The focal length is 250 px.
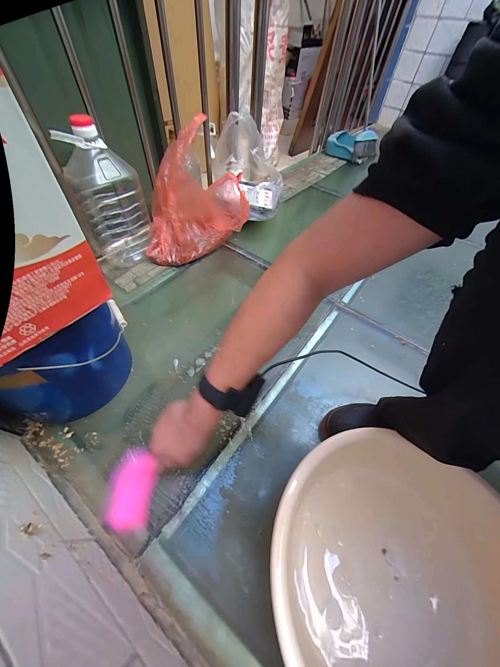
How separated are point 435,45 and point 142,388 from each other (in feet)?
9.016

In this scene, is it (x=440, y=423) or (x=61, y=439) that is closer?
(x=440, y=423)

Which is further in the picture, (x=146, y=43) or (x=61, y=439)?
(x=146, y=43)

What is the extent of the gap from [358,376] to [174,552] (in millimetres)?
490

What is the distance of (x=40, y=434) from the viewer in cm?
46.4

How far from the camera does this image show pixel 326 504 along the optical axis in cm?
40.7

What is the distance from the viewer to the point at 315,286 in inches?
10.59

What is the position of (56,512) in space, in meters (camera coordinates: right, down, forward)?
(-0.273, 0.253, 0.350)

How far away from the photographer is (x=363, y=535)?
39.1 cm

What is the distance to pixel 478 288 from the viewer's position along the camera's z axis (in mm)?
218

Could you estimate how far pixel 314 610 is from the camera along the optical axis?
327 mm

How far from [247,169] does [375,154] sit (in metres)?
1.012

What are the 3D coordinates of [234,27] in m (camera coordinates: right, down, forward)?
(-0.045, -0.884, 0.716)

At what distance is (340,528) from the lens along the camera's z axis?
393 millimetres

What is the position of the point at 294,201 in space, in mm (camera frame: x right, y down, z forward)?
(203, -597, 1121)

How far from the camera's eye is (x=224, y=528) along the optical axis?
1.303ft

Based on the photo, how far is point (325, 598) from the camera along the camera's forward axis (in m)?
0.336

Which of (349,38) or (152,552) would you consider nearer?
(152,552)

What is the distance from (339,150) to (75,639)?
1.962 metres

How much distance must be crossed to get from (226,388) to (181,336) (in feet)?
1.131

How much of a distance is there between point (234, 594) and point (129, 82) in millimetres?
1088

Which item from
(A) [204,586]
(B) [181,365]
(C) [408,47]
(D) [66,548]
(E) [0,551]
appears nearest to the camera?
(E) [0,551]

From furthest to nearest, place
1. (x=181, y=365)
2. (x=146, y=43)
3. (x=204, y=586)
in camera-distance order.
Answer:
(x=146, y=43)
(x=181, y=365)
(x=204, y=586)
